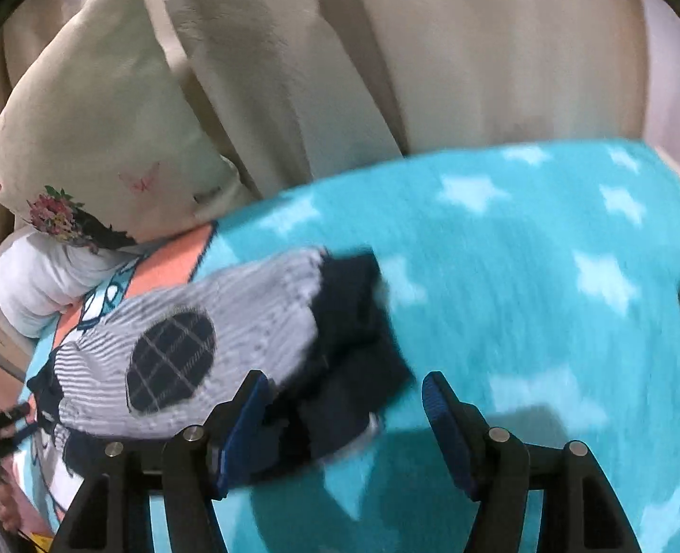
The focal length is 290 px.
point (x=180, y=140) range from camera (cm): 21.1
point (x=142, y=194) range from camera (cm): 22.9
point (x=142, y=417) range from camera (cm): 15.5
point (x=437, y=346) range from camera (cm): 14.6
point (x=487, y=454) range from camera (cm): 6.1
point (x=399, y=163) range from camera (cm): 26.3
